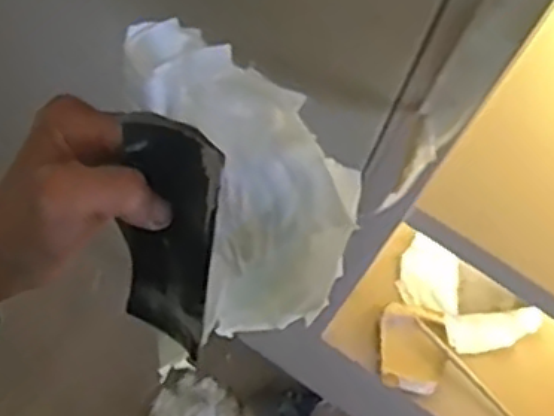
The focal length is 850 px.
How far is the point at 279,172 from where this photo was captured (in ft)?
1.268

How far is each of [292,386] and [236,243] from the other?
3.725 ft

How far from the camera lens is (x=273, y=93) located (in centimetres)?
39.5

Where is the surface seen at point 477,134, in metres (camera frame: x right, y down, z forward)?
(0.198, -0.072, 0.856)

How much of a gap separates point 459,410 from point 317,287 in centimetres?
64.1

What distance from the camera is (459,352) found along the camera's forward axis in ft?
3.385

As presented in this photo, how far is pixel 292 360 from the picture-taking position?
1.605 metres

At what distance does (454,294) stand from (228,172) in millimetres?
716

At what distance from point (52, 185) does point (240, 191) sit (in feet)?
0.284

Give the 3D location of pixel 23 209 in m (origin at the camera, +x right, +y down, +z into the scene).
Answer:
(-0.110, 0.001, 0.361)

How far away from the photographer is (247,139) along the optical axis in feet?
1.278

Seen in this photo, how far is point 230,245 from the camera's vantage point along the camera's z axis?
0.415 meters

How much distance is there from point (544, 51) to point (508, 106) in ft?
0.224

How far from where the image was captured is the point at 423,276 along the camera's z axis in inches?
41.54

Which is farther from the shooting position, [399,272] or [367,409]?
[367,409]

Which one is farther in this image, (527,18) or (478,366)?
(478,366)

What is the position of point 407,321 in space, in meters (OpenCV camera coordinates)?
(0.158, 0.138, 1.036)

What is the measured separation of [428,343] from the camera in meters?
1.026

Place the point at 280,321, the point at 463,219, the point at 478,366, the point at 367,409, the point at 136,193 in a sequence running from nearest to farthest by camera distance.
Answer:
the point at 136,193, the point at 280,321, the point at 463,219, the point at 478,366, the point at 367,409

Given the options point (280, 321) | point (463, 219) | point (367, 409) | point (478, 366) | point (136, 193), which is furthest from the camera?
point (367, 409)

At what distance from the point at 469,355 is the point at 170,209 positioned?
2.375 feet

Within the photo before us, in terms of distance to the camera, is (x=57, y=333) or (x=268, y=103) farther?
(x=57, y=333)

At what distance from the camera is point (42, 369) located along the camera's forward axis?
5.505ft
